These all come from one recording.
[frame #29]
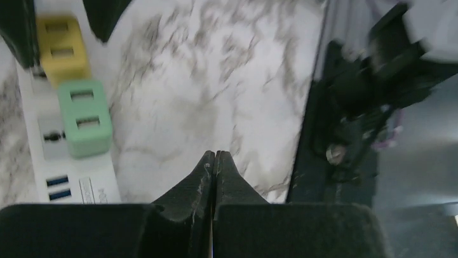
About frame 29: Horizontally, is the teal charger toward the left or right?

Left.

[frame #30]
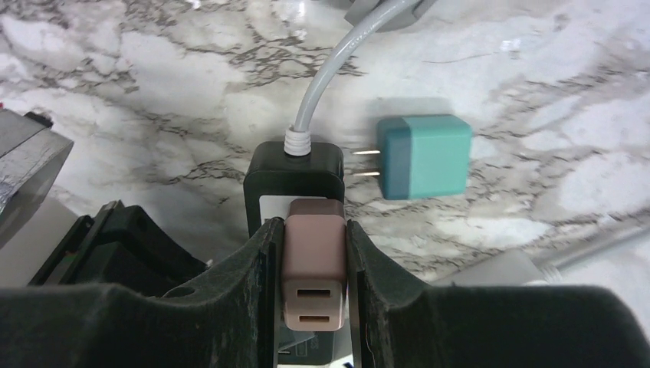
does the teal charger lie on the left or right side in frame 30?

Right.

